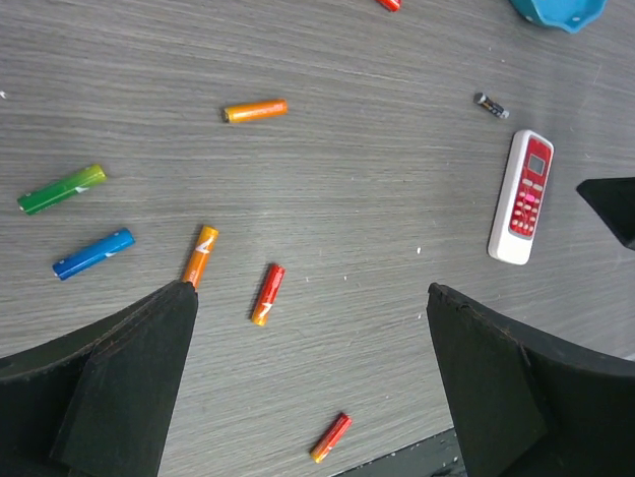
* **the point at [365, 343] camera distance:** 33.6 centimeters.
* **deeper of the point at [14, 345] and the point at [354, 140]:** The point at [354, 140].
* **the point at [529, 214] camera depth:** 40.5 centimeters.
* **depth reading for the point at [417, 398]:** 37.6 centimeters.
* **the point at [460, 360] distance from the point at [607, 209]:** 30.1 centimeters.
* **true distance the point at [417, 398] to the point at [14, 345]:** 31.9 centimeters.
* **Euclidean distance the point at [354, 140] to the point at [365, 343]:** 16.6 centimeters.
